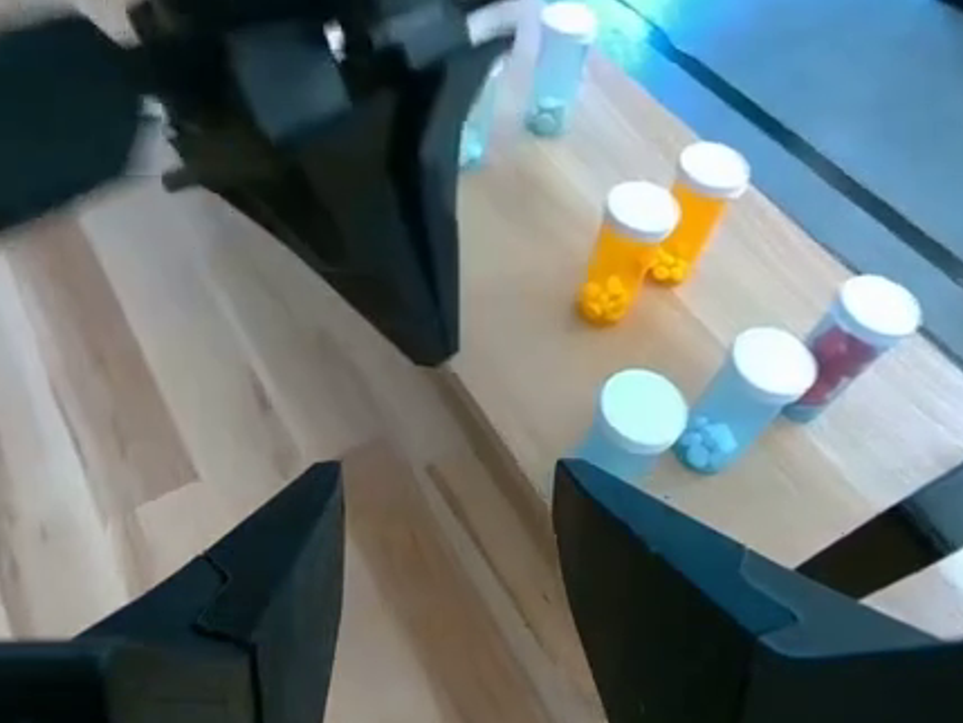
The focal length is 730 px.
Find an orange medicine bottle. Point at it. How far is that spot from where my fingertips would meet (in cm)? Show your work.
Where the fingertips would meet: pixel (463, 488), depth ≈ 10.9 cm
Orange medicine bottle: pixel (638, 218), depth ≈ 26.7 cm
Forward = object depth - fingertip depth = 26.7 - 10.9 = 15.8 cm
Right of the fingertips ≈ 8.0 cm
Down from the fingertips ≈ -7.2 cm
Total distance = sqrt(forward^2 + right^2 + down^2) = sqrt(15.8^2 + 8.0^2 + (-7.2)^2) = 19.1 cm
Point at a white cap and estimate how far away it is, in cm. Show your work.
Position in the image: (773, 362)
Edge pixels: (748, 330), (800, 395)
Size in pixels = sqrt((800 - 748)^2 + (395 - 330)^2) = 83 px
Real size ≈ 2.6 cm
Distance = focal length * real size / size in pixels = 730 * 2.6 / 83 = 22.9 cm
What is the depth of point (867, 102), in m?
1.916
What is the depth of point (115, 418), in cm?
33.3
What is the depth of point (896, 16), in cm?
216.9
